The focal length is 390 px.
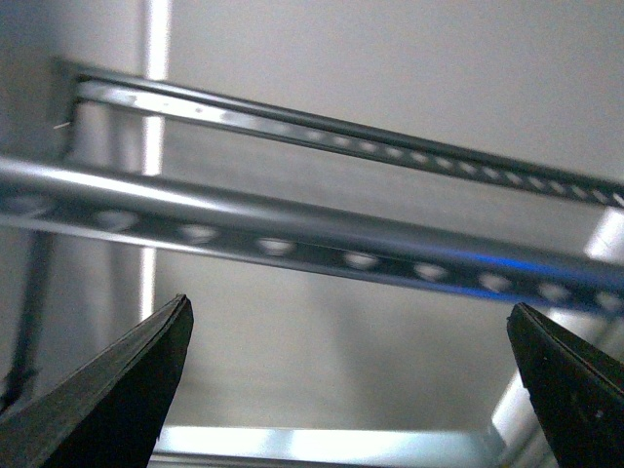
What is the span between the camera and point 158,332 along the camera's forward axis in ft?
0.266

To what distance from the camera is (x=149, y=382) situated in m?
0.078

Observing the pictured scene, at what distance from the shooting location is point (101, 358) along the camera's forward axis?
72 mm

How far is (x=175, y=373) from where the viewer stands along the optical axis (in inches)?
3.55

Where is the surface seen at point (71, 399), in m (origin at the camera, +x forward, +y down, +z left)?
(0.064, 0.027, 0.040)

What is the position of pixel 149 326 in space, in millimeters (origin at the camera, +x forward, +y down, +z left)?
(83, 19, 35)

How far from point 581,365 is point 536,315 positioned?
17mm

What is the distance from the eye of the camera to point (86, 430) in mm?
61

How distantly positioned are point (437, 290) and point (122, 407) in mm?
268

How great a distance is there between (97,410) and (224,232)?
216 mm

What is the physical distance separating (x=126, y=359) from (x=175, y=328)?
15 mm

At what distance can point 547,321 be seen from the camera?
0.289 ft

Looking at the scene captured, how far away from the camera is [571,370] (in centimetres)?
7.7

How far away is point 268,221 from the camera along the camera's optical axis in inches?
10.52
